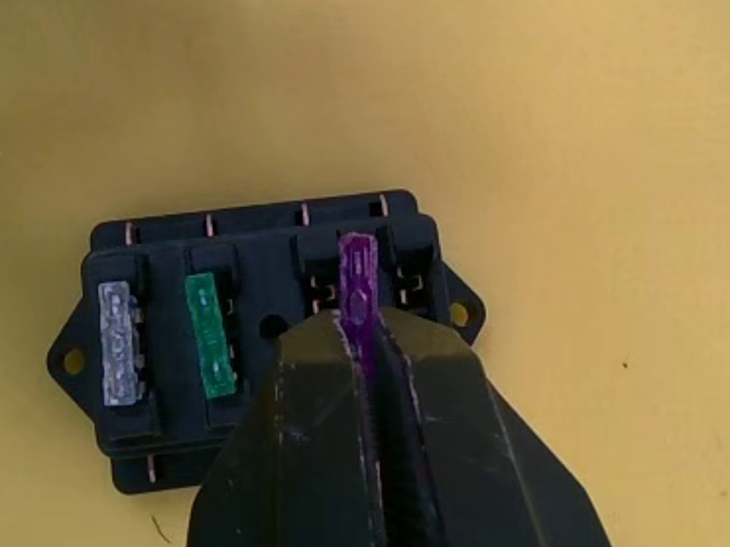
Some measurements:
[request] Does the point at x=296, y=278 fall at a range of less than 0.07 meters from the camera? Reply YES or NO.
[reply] NO
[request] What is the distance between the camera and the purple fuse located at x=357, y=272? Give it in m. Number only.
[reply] 0.105
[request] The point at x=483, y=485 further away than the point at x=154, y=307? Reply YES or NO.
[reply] NO
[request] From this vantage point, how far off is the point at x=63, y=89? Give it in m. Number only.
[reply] 0.150
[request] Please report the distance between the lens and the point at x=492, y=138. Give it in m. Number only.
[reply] 0.162
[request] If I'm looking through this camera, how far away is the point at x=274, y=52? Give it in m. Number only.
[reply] 0.159
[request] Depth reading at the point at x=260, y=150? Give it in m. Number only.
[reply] 0.155
